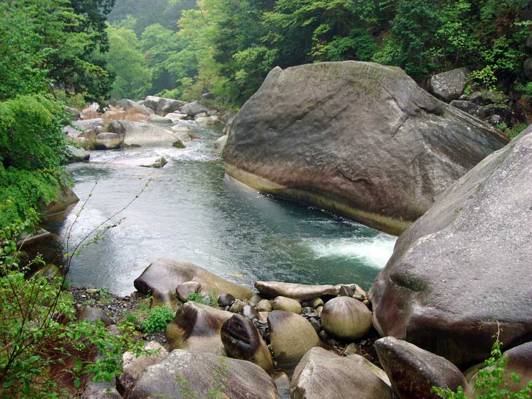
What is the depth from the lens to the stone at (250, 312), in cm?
654.3
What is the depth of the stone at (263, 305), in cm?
682.2
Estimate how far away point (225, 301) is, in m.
6.92
